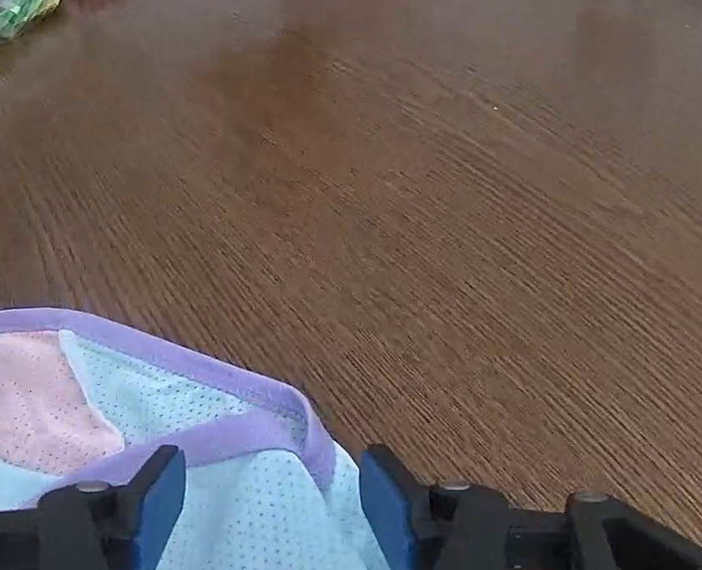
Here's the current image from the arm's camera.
### I need to know if the point at (220, 538) is closer than 30 centimetres to the camera.
[1] Yes
[2] No
1

### Which of the point at (157, 441) or the point at (321, 221) is the shorter distance from the camera?
[1] the point at (157, 441)
[2] the point at (321, 221)
1

### Of the point at (88, 366) and the point at (393, 126), which is a longer way from the camera?
[1] the point at (88, 366)
[2] the point at (393, 126)
2

### ok so the point at (464, 359) and the point at (95, 145), which one is further away from the camera in this shot
[1] the point at (95, 145)
[2] the point at (464, 359)
1

### Now find how far the point at (220, 538) is from the point at (464, 359).
[1] 3.1 centimetres
[2] 5.6 centimetres
[3] 10.1 centimetres
3

